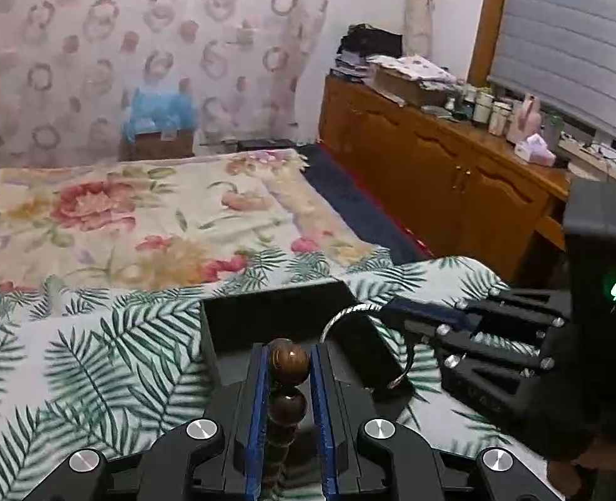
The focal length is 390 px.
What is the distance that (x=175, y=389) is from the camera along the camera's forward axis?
0.923 feet

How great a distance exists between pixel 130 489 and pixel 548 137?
1812 mm

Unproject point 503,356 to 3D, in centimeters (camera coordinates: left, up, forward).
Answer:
(-9.5, -5.0, 16.4)

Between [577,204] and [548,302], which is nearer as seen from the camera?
[577,204]

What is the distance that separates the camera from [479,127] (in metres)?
1.643

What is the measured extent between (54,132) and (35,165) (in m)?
0.214

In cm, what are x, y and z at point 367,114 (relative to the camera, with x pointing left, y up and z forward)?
(-32.3, 72.5, 194.2)

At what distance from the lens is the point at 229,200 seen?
1.152 meters

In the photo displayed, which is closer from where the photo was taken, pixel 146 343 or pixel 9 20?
pixel 146 343

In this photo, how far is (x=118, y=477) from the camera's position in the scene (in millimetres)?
66

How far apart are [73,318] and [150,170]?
39.97 inches

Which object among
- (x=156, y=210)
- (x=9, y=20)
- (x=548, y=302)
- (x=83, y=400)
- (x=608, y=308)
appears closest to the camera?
(x=608, y=308)

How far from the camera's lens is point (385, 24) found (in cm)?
209.6

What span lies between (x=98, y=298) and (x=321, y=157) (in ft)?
3.484

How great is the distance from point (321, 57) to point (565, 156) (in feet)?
4.854

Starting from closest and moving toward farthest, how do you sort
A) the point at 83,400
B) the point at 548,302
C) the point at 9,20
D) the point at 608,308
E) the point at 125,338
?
the point at 608,308
the point at 548,302
the point at 83,400
the point at 125,338
the point at 9,20

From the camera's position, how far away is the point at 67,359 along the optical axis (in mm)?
275

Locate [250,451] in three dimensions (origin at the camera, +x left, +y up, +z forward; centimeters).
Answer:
(1.2, -4.4, 7.5)

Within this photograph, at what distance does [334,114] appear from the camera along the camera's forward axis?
86.72 inches

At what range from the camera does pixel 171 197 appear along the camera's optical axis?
1115 mm

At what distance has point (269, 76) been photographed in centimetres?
200.1

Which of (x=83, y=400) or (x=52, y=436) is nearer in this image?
(x=52, y=436)

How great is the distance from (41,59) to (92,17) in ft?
1.050
